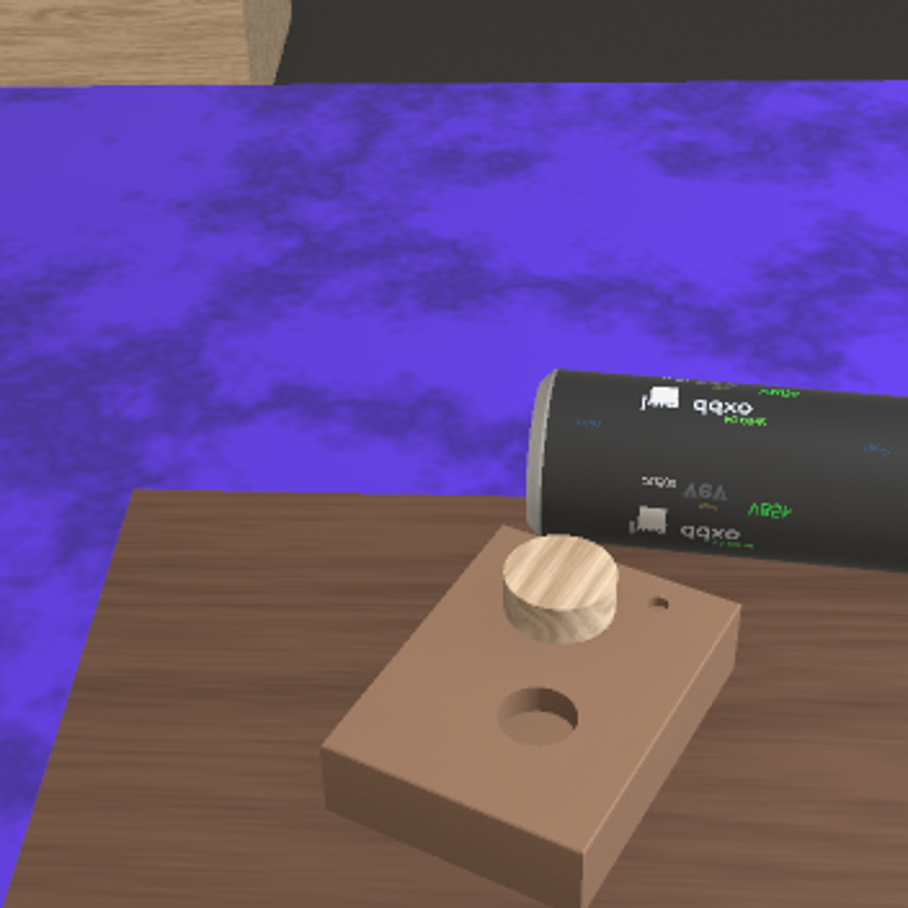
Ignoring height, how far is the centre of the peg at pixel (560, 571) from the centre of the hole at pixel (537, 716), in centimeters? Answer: 4.4
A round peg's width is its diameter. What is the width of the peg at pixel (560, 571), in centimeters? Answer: 3.2
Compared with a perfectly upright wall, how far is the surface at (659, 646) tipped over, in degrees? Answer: 90
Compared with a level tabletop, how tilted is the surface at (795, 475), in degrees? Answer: 53
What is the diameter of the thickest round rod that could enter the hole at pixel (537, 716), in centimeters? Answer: 2.1
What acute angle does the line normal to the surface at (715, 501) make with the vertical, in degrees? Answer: 74
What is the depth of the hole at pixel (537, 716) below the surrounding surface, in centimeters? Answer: 0.9
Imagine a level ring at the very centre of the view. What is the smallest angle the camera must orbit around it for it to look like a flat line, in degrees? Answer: 37
